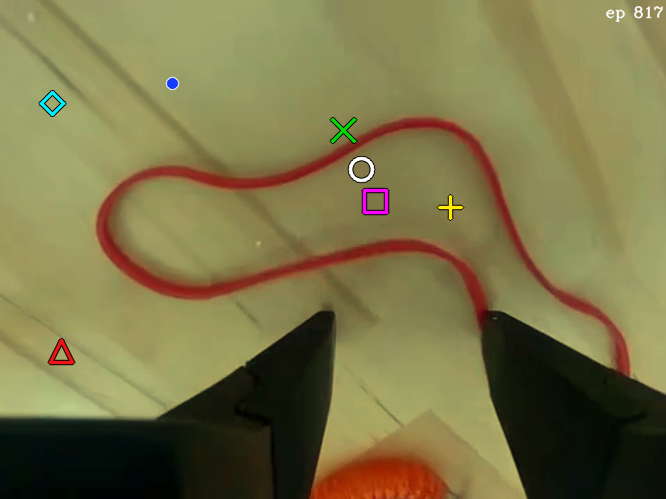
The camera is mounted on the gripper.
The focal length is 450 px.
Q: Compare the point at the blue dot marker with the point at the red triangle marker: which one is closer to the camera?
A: the point at the blue dot marker
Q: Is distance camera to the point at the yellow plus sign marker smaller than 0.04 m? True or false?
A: false
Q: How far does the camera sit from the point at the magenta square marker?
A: 0.097 m
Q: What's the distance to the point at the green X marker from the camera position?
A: 0.092 m
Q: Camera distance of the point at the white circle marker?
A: 0.095 m
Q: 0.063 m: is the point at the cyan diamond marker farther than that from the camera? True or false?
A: true
